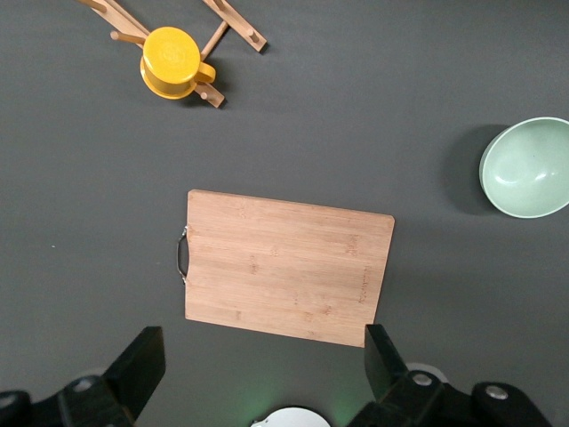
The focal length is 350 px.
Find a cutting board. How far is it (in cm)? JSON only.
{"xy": [289, 269], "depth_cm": 57.2}
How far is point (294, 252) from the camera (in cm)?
56.3
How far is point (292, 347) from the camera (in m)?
0.624
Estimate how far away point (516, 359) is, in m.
0.587
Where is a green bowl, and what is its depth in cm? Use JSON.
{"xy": [524, 164], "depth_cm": 49.4}
